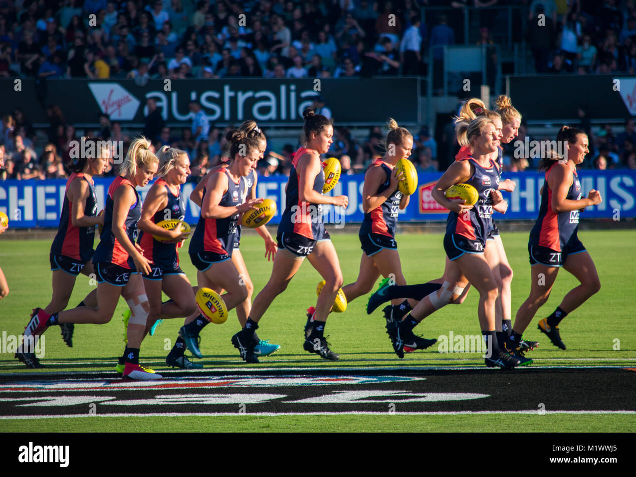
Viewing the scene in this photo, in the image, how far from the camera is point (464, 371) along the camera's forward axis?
1300 centimetres

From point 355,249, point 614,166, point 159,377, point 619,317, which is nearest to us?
point 159,377

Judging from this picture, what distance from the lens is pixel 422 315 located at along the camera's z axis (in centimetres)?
1452

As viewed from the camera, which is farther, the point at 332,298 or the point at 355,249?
the point at 355,249

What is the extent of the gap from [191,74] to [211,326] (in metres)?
28.8

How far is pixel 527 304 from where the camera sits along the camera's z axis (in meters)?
14.3

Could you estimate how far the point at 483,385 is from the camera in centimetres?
1185

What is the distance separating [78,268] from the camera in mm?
15140

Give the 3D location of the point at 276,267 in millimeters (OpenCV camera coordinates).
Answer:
(-386, 269, 14437)

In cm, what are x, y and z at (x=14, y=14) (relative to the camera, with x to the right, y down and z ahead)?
(-997, -734, 5147)

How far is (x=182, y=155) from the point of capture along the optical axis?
13875mm

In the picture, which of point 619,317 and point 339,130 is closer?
point 619,317

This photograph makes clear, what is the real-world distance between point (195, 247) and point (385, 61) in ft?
110

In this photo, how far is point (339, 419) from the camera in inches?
397

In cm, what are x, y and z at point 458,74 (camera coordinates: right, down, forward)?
(412, -482, 4597)

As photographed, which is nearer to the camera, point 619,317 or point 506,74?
point 619,317

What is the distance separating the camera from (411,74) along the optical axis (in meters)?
46.5

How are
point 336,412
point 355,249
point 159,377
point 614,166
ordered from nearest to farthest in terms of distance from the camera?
1. point 336,412
2. point 159,377
3. point 355,249
4. point 614,166

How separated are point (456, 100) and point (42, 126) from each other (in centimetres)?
1220

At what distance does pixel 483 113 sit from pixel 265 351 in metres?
3.01

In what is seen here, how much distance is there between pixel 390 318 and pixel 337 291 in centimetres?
130

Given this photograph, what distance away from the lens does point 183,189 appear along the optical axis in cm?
4072

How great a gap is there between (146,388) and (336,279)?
3.03m
